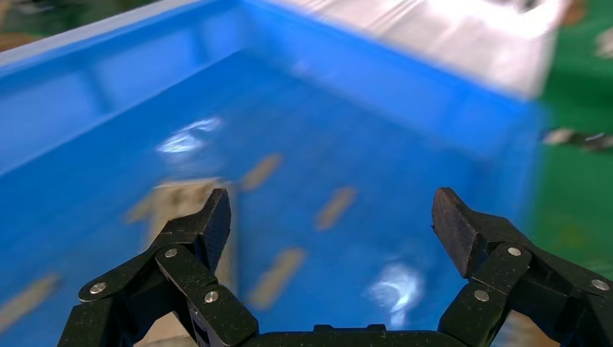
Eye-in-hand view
> Compared with the spot at <256, 182>, is the spot at <278, 51> farther from the camera?
Yes
> When you look at this picture and think about how far things are from the camera, which would you say is nearer, the spot at <230, 37> or the spot at <156, 125>?
The spot at <156, 125>
> From where the camera stands, is the spot at <481, 69> or the spot at <225, 119> closer?
The spot at <225, 119>
> Work out how far the spot at <392, 13> is from the camera's viewpoint. A rough figure will do. Spell it out.
Five hundred ninety-three millimetres
> Between the spot at <156, 125> and the spot at <481, 69>, how far is it? A rough figure will do. Spell it out.
Four hundred fifty-one millimetres
